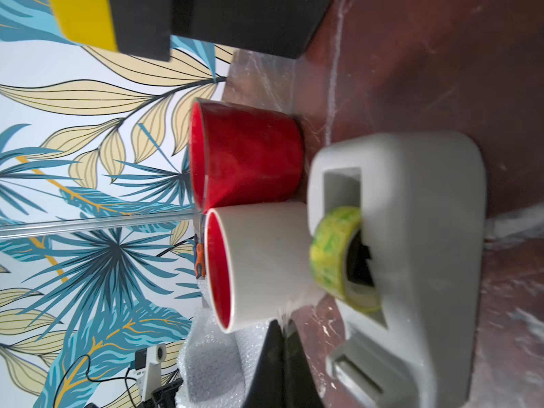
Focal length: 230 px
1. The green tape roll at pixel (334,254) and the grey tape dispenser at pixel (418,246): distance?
28 mm
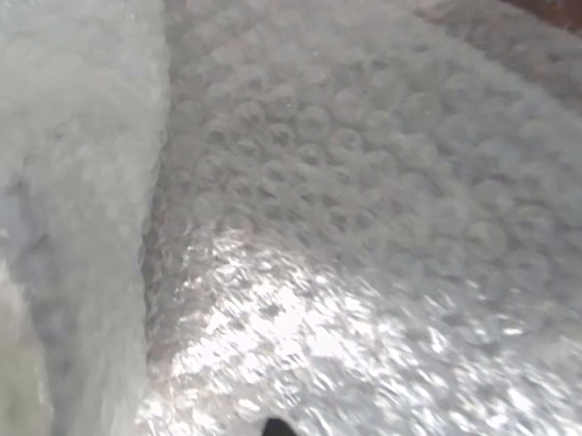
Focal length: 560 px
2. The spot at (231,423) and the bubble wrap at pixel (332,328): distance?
42 mm
